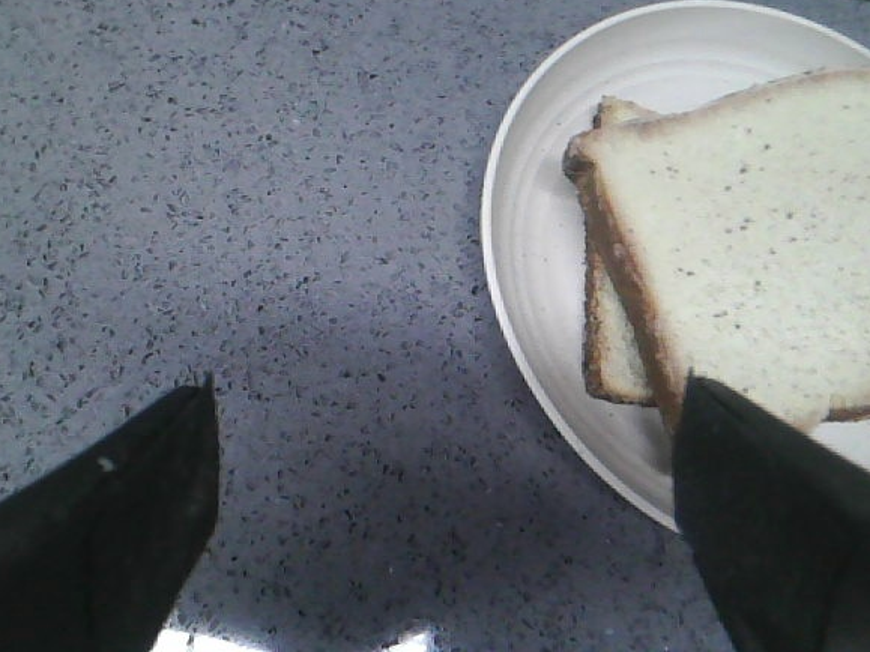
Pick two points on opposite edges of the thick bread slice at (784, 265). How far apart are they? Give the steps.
Physical span ≈ 10.2 cm
Edges: (739, 93), (824, 417)
Span in the image = sqrt((824 - 739)^2 + (417 - 93)^2) = 335 px
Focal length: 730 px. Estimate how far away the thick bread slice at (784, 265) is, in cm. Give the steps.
Depth = focal length * physical span / span in the image = 730 * 10.2 / 335 = 22.2 cm
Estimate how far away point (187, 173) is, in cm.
25.2
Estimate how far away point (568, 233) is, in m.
0.266
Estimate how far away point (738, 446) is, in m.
0.089
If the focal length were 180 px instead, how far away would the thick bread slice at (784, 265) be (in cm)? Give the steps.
Depth = focal length * physical span / span in the image = 180 * 10.2 / 335 = 5.5 cm
